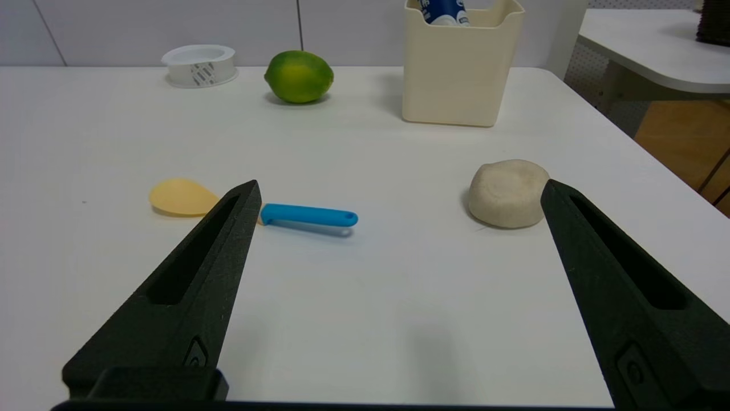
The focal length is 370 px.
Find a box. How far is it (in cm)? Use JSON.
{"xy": [458, 68], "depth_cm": 38.1}
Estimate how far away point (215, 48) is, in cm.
58.1
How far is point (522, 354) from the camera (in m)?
0.208
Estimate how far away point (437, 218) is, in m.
0.302
